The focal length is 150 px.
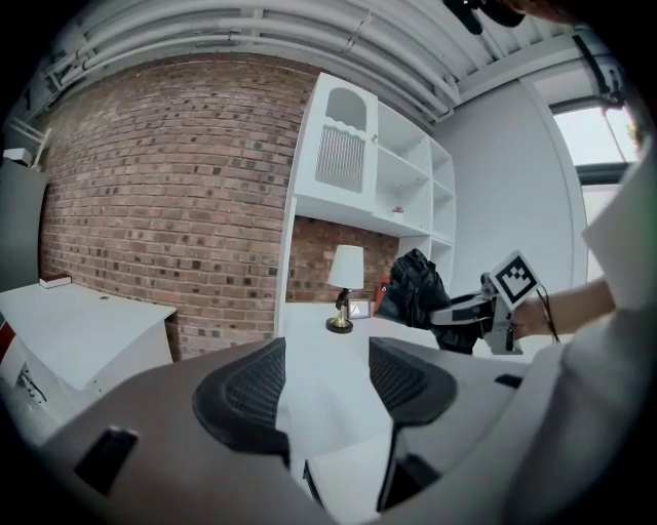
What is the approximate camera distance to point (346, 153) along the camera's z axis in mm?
503

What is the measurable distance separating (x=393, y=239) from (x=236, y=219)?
94.8 centimetres

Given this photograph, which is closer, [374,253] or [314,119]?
[314,119]

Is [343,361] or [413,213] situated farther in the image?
[413,213]

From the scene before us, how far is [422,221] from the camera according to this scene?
2.485 ft

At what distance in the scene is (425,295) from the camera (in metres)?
0.245

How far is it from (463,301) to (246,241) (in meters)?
0.816

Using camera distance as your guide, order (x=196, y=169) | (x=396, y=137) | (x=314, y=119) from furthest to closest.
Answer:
(x=396, y=137) → (x=196, y=169) → (x=314, y=119)

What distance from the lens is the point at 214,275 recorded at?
0.649 m

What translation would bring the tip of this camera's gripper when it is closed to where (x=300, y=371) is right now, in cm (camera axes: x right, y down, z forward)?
(-8.4, 25.3, 26.5)

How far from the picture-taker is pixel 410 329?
2.349 ft

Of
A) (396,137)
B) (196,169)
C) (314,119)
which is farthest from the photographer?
(396,137)

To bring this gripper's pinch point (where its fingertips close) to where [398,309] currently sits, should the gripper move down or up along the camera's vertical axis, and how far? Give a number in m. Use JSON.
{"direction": "down", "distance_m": 0.033}

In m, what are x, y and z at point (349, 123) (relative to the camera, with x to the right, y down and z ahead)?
(0.086, -0.551, 0.496)

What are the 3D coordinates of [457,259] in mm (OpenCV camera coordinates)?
(1059, -13, 1059)

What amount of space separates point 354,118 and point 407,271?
25.68 inches

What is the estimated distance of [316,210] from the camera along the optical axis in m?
0.610

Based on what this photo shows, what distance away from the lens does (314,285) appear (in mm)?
834

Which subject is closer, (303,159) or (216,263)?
(303,159)

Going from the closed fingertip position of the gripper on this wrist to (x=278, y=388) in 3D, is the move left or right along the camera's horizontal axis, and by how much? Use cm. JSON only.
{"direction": "left", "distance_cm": 3.8}

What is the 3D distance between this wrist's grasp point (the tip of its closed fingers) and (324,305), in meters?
0.696

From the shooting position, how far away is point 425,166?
728 millimetres

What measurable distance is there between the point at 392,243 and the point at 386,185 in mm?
385

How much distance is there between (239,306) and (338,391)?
61.3 centimetres

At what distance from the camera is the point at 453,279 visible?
108.3 cm

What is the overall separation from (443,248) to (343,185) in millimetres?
817

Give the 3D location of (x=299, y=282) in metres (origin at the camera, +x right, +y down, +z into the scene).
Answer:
(-0.150, 0.110, 0.803)
